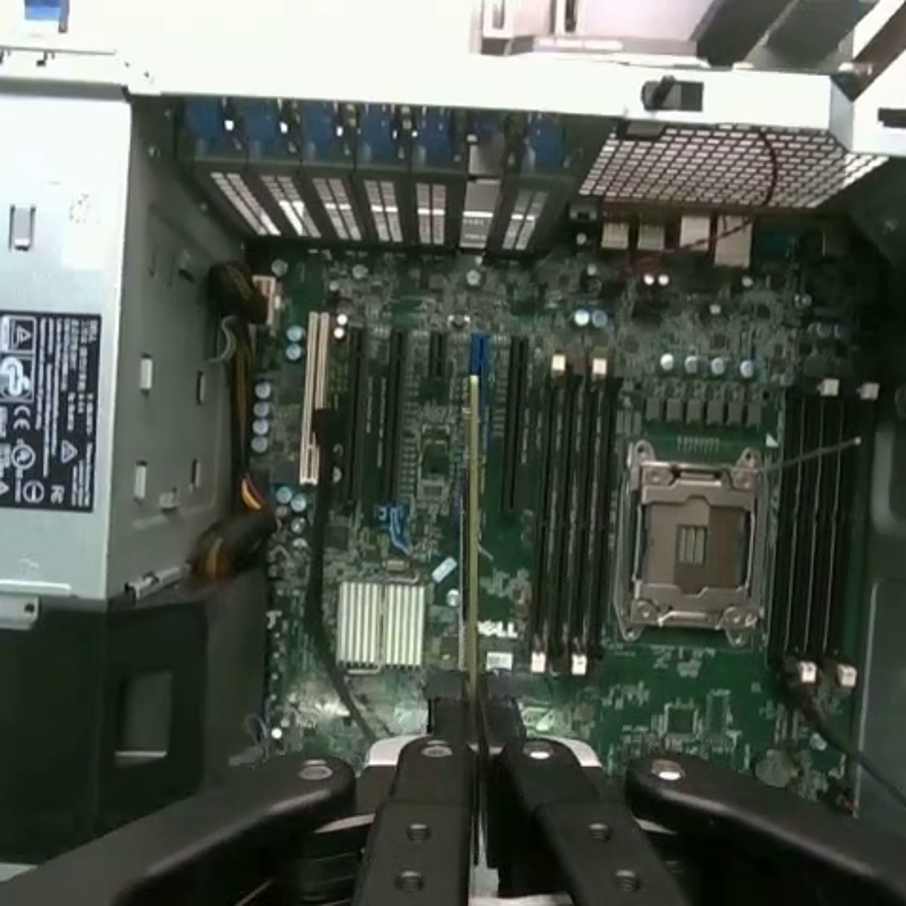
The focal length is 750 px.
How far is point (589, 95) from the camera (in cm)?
23.2
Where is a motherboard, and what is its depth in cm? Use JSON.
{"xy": [436, 453], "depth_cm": 38.5}
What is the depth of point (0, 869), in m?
0.25
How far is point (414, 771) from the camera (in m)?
0.10
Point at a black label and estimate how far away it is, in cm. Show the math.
Pixel: (23, 404)
Edge pixels: (16, 508), (24, 313)
Apparent size = √((24 − 16)² + (508 − 313)²) = 195 px
Actual size ≈ 6.3 cm
Depth = focal length × actual size ÷ apparent size = 750 × 6.3 ÷ 195 = 24.2 cm
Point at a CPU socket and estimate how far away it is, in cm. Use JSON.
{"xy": [691, 548], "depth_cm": 38.2}
